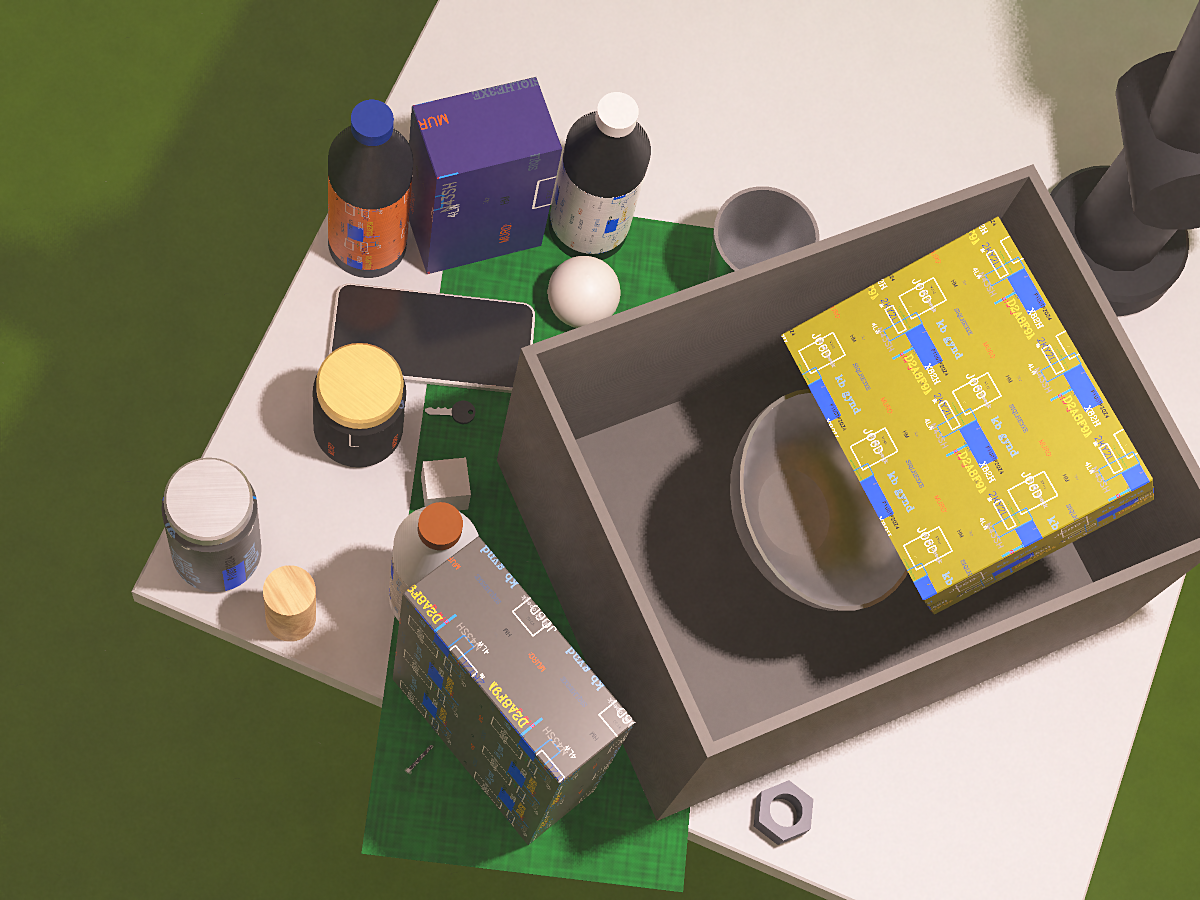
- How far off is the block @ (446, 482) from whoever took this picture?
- 5.1 feet.
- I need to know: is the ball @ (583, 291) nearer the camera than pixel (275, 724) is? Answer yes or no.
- Yes.
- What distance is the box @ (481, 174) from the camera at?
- 5.0 feet.
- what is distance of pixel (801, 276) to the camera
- 4.9 feet.
